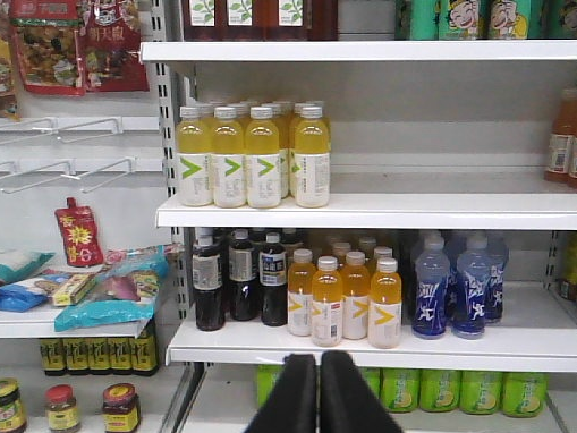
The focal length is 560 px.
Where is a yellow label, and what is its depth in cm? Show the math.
Position in the image: (115, 422)
Edge pixels: (106, 425), (138, 418)
Size in the image = √((138 − 106)² + (425 − 418)²) = 33 px
True size ≈ 7.1 cm
Distance = focal length × true size ÷ size in the image = 560 × 7.1 ÷ 33 = 120.5 cm
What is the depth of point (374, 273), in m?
1.146
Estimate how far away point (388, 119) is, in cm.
130.1
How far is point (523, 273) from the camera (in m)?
1.407
